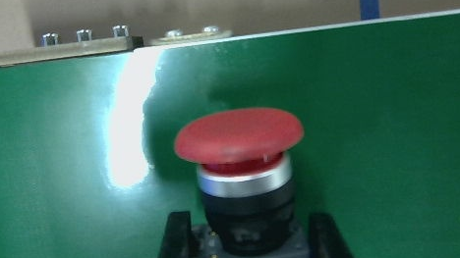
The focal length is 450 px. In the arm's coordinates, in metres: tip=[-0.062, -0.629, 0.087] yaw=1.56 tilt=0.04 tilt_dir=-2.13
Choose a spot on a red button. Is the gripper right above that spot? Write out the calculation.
Red button: pixel (232, 136)
Going straight down, the gripper lands at: (256, 238)
Error right in the image ≈ -0.008 m
Error up in the image ≈ 0.040 m
Image right, in the arm's axes = (cos(yaw), sin(yaw)) = (cos(1.56), sin(1.56)) = (0.011, 1.000)
Image up, in the arm's axes = (-sin(yaw), cos(yaw)) = (-1.000, 0.011)
Move = error right × image right + error up × image up = -0.008 × (0.011, 1.000) + 0.040 × (-1.000, 0.011) = (-0.040, -0.008) m
Target = tip + move = (-0.062, -0.629) + (-0.040, -0.008) = (-0.102, -0.637) m
Length of the move = √((-0.040)² + (-0.008)²) = 0.041 m
Lined up (within 0.02 m)? 0.041 ≥ 0.02, so no
